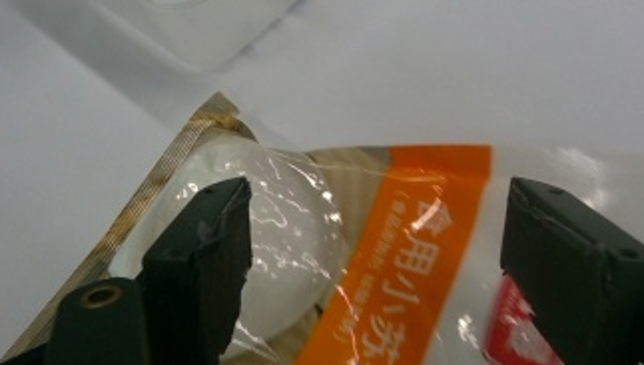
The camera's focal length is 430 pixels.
closer one (the surface at (16, 288), the surface at (425, 150)):
The surface at (425, 150).
the surface at (310, 116) depth:
8.7 inches.
camera depth of the surface at (605, 66):
8.4 inches.
